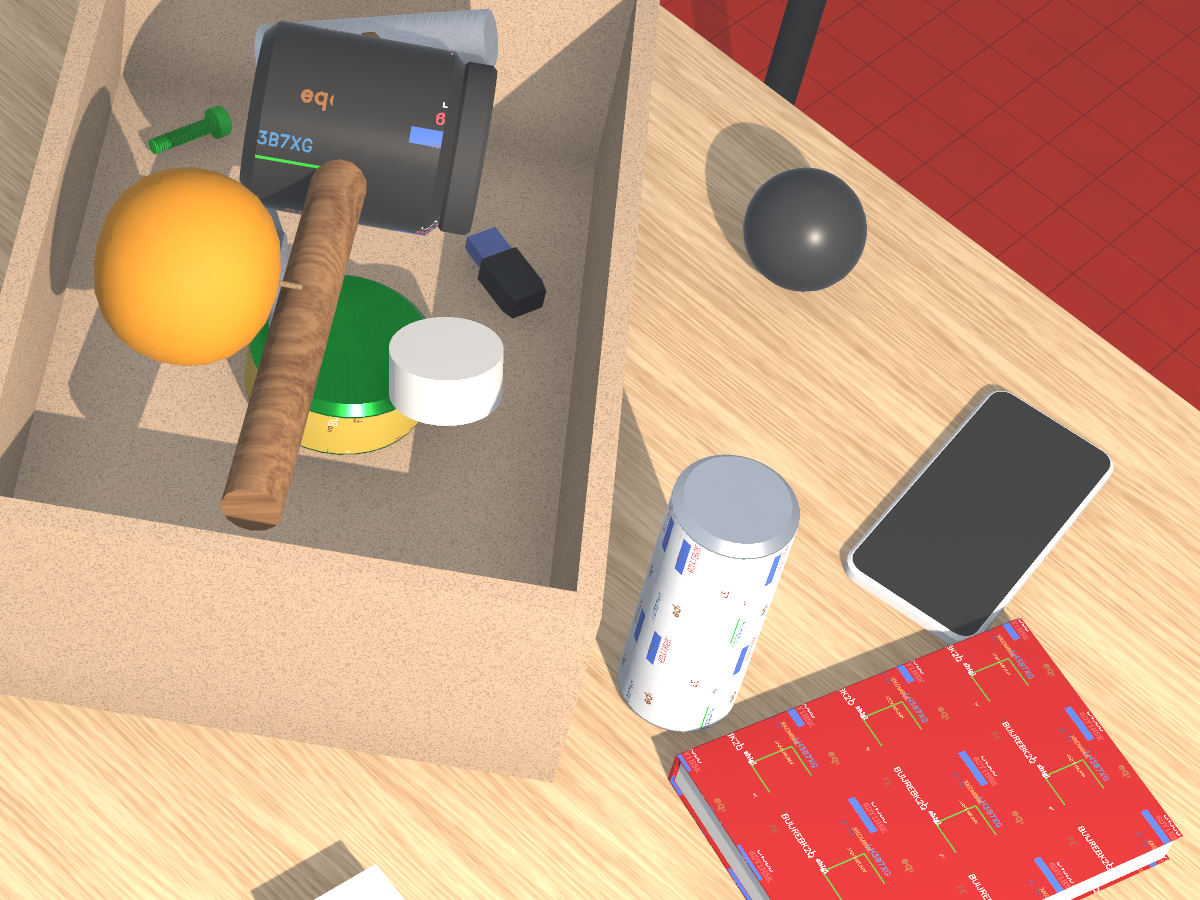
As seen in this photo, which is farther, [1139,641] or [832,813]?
[1139,641]

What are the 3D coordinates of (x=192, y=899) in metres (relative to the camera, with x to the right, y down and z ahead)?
(-0.164, 0.181, 1.253)

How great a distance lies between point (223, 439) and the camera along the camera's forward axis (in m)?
1.400

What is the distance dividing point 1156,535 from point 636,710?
284mm

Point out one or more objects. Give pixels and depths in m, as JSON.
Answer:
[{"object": "bolt", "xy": [195, 130], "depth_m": 1.502}, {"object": "plug", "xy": [505, 273], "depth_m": 1.472}]

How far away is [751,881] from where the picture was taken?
1.293m

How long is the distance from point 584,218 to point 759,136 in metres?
0.118

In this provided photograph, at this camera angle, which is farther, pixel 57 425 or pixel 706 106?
pixel 706 106

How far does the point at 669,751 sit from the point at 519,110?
0.360m

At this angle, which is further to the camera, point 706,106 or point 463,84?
point 706,106

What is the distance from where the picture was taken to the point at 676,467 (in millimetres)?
1439

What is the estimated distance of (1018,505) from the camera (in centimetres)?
144.9

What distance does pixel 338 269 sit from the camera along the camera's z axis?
1.336 m

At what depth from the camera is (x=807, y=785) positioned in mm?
1315

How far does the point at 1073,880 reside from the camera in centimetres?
130.8

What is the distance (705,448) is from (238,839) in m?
0.308

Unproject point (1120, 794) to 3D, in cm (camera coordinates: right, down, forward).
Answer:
(22.4, 14.8, 134.0)

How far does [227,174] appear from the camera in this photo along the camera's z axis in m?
1.502
